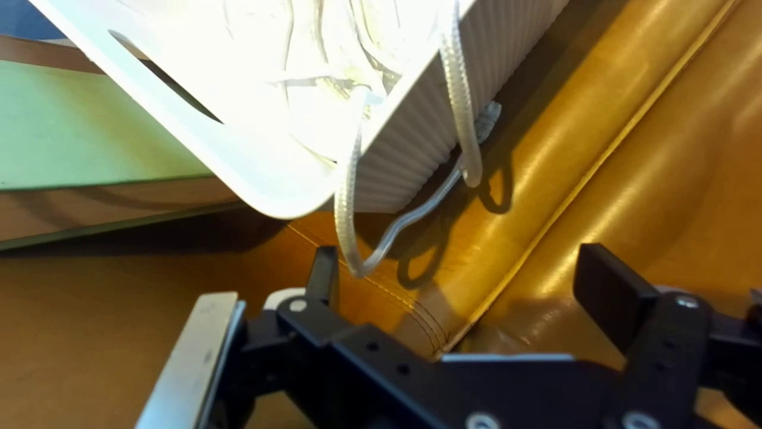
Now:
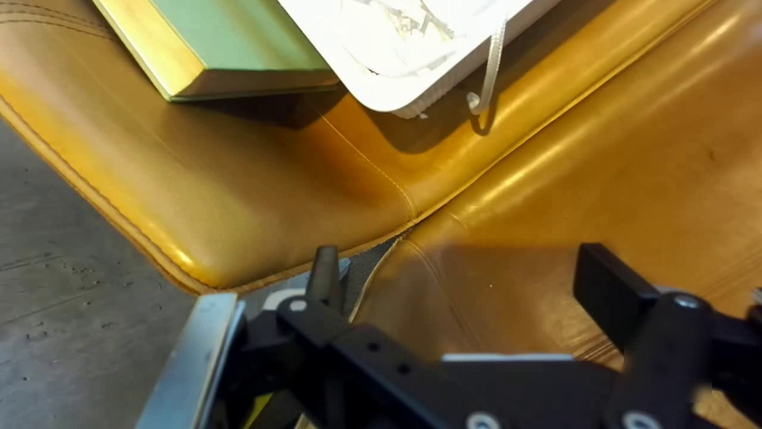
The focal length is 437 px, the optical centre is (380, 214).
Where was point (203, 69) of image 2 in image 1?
out of view
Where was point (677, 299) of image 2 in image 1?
on the gripper
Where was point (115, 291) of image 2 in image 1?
out of view
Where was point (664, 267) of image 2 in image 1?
out of view
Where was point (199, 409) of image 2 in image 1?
on the gripper
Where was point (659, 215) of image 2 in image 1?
out of view
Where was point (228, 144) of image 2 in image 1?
[63, 306]
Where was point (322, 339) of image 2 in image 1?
on the gripper
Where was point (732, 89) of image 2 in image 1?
out of view
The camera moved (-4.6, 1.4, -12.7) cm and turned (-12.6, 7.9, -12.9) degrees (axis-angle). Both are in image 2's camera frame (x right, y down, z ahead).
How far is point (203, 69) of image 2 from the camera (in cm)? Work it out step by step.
Same point in image 1: out of view, so can't triangulate
Depth by eye ≈ 25.2 cm
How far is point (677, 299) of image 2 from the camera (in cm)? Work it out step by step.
Same point in image 1: it moves with the camera, so can't triangulate
Depth by eye ≈ 10.8 cm
